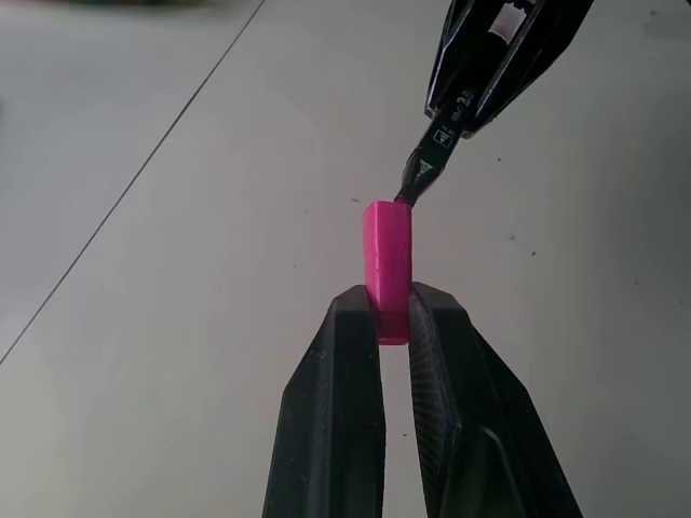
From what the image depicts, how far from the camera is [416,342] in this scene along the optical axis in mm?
86

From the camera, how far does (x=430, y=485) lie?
0.232ft

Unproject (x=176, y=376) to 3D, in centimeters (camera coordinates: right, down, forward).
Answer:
(-6.5, 4.5, 16.4)

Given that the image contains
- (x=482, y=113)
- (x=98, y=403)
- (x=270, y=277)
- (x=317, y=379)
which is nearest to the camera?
(x=317, y=379)

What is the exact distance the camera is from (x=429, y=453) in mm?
72

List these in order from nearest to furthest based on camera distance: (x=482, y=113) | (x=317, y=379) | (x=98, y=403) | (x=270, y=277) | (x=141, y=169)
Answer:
(x=317, y=379) < (x=482, y=113) < (x=98, y=403) < (x=270, y=277) < (x=141, y=169)

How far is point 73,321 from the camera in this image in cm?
17.9

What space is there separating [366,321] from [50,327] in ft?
0.53

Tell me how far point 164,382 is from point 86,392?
0.03 m

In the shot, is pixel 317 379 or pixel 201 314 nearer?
pixel 317 379

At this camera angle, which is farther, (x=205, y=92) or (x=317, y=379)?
(x=205, y=92)

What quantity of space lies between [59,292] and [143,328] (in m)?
0.05

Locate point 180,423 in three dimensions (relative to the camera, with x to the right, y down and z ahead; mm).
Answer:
(-59, 59, 153)

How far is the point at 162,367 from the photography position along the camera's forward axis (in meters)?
0.17

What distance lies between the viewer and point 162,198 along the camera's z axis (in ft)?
0.73

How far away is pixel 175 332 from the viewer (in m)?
0.17

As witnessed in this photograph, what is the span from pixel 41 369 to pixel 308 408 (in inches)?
6.04

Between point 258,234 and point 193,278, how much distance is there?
0.121ft

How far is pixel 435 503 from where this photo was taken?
0.221ft

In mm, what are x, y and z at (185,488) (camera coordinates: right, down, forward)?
(-53, 76, 140)

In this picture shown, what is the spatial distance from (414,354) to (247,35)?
0.32 meters

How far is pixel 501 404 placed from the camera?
6.4 centimetres

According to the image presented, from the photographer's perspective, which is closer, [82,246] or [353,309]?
[353,309]
